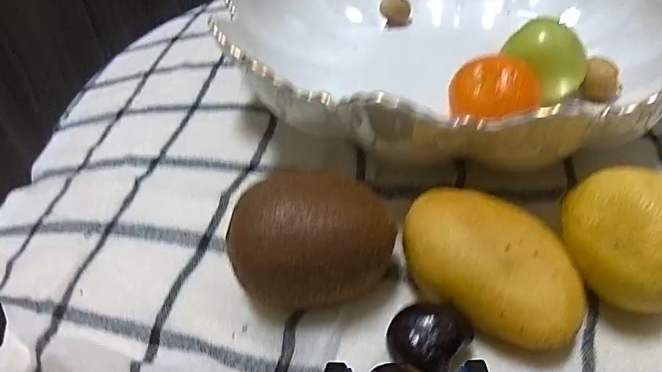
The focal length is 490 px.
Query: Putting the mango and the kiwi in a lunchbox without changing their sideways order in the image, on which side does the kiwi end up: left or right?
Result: Left.
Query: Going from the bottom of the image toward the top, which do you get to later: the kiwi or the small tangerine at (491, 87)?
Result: The small tangerine.
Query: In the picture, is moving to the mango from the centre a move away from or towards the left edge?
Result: Away from.
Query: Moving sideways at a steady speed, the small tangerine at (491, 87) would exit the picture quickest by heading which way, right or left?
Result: Right.
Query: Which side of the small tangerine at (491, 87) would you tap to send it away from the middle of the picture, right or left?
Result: Left.
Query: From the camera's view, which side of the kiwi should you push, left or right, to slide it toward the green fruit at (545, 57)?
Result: Left.
